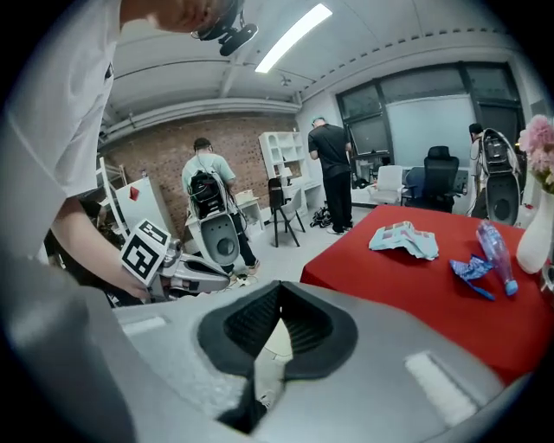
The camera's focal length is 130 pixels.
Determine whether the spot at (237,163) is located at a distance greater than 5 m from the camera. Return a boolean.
false
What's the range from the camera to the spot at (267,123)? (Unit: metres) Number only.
2.61
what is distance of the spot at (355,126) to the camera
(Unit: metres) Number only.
2.32
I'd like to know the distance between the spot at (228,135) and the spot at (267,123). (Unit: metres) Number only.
1.00
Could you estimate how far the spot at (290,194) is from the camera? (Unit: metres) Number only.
2.46
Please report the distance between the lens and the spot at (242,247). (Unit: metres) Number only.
1.42
